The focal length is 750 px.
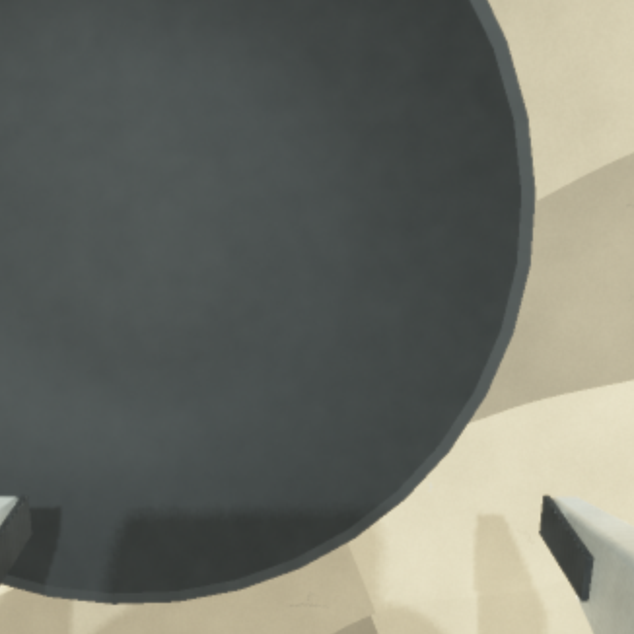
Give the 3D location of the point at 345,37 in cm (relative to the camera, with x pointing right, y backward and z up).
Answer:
(0.6, -17.2, 6.2)

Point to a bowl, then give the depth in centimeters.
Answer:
(121, 181), 18.6 centimeters

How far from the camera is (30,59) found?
177 millimetres

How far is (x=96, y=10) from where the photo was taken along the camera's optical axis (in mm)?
175

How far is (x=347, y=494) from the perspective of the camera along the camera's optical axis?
0.182 m

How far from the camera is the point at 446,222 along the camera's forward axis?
0.177 m

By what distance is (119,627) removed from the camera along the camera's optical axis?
0.221 m

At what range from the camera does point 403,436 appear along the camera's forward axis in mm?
181

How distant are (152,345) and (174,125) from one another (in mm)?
56

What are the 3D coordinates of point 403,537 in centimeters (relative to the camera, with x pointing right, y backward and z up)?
(2.5, -22.0, -6.5)

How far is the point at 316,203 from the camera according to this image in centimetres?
19.0

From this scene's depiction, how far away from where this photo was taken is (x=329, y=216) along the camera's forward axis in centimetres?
19.2
